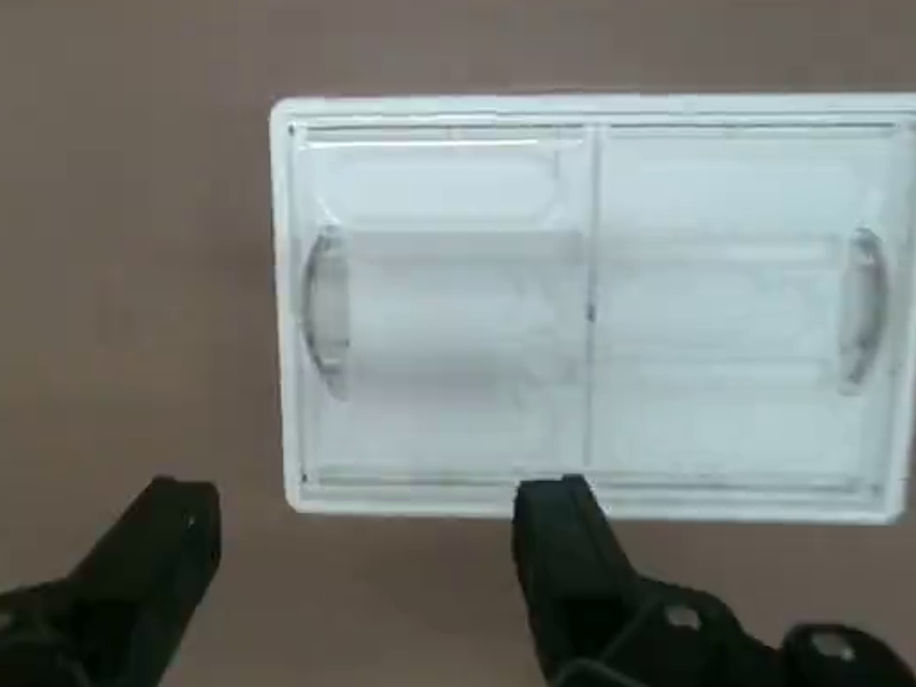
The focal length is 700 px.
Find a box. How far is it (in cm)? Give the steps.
Location: (603, 307)
Edge pixels: (609, 95), (609, 513)
Apparent span = 513 - 95 = 418 px
True span: about 28.1 cm
Distance = focal length * true span / apparent span = 700 * 28.1 / 418 = 47.1 cm
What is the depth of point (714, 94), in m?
0.440
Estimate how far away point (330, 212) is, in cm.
45.9
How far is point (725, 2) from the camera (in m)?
0.433
